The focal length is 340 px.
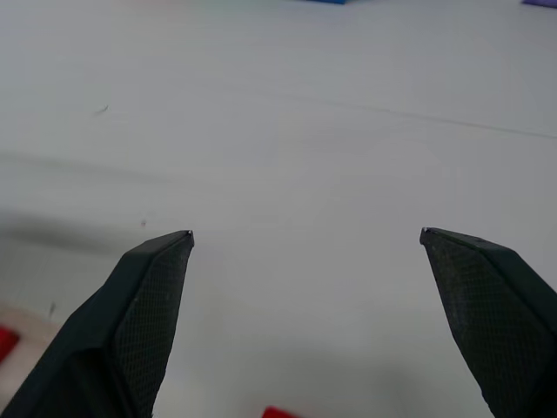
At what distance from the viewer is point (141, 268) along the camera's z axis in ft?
0.234

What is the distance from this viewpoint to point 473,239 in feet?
0.286

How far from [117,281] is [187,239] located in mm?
33

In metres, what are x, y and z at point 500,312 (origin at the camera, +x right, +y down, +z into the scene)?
(0.046, 0.021, 0.069)

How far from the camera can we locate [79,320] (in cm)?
6.0

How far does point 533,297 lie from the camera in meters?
0.064

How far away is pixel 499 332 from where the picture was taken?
2.72 inches

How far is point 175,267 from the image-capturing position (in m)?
0.088

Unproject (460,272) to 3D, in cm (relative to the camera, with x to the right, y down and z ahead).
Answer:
(4.5, 1.5, 8.3)

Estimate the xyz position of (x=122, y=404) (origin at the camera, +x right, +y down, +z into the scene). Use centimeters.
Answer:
(-2.7, 3.5, 6.1)

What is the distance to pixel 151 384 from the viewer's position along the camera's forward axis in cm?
7.1

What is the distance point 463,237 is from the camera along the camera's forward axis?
0.088 meters

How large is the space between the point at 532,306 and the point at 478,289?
1.4 cm

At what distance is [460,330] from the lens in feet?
0.273
